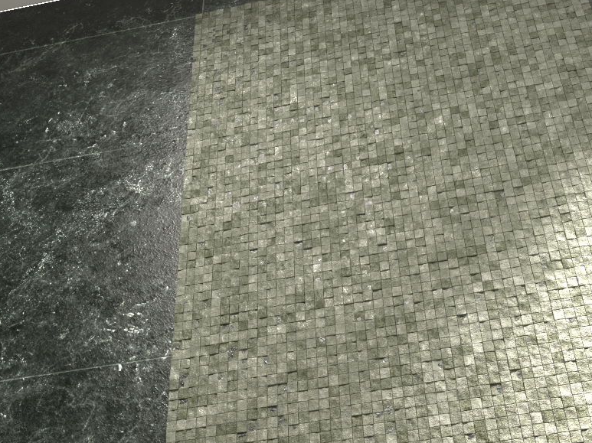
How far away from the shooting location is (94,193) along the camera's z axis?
5.65ft

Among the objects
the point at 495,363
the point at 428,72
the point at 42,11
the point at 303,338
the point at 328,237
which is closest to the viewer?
the point at 495,363

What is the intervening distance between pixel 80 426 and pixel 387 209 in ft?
2.50

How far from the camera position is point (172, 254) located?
1.57 m

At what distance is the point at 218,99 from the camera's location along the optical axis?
69.0 inches

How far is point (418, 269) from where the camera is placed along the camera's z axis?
136 centimetres

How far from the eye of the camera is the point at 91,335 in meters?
1.53

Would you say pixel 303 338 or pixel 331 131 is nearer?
pixel 303 338

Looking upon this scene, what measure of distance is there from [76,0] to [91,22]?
128mm

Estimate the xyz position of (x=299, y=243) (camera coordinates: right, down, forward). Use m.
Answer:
(0.01, 0.05, 1.48)

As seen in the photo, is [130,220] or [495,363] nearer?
[495,363]

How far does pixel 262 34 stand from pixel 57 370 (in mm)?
965

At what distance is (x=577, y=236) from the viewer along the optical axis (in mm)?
1293

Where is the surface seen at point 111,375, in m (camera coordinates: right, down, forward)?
(-0.37, 0.32, 1.47)

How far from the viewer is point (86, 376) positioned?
148 cm

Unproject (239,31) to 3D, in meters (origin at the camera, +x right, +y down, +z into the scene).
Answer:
(-0.15, -0.52, 1.85)

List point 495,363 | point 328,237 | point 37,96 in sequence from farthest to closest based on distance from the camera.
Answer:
1. point 37,96
2. point 328,237
3. point 495,363

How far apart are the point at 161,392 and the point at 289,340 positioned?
28 centimetres

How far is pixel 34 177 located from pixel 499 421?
128 cm

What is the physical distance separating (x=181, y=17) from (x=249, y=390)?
1114 millimetres

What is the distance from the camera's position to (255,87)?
1.74m

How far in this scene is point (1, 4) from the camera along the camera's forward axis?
216cm

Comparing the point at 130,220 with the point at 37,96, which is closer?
the point at 130,220
